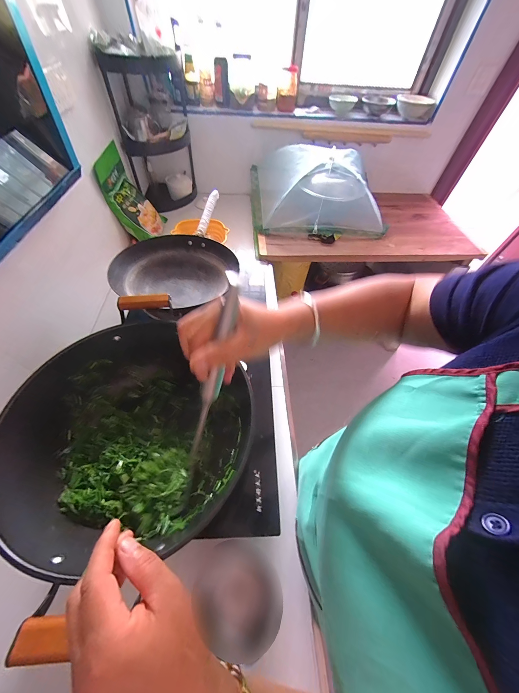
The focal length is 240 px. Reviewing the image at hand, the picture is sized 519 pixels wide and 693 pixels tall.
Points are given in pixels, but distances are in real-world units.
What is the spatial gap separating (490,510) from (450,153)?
1925 millimetres

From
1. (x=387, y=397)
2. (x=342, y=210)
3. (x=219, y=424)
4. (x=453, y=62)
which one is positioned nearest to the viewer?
(x=387, y=397)

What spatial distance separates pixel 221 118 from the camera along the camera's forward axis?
1.121 meters

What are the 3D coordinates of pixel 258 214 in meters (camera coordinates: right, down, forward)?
(-0.005, -0.605, 1.105)

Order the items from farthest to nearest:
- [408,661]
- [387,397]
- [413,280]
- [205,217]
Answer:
[205,217] → [413,280] → [387,397] → [408,661]

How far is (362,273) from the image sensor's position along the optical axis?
5.028ft

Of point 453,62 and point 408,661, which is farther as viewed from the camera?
point 453,62

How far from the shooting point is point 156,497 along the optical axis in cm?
33.8

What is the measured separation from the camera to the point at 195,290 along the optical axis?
0.674 m

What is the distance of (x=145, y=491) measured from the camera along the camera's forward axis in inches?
13.93

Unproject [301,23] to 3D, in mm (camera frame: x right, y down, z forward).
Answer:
(179, -1392, 1038)

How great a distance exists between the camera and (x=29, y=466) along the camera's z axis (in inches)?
17.37

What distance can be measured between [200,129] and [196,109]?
0.069 meters

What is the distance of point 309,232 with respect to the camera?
1114 millimetres

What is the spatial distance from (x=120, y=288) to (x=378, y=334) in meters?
0.567

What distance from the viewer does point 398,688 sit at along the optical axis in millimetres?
139

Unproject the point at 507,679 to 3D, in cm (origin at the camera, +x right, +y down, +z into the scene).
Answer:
(11.3, 15.2, 11.0)

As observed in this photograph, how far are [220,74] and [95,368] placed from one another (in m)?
1.354

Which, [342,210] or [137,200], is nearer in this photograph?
[137,200]

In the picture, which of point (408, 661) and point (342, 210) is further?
point (342, 210)

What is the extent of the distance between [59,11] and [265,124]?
2.867ft

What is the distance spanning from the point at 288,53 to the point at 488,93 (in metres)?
0.998

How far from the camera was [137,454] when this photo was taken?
1.299 feet
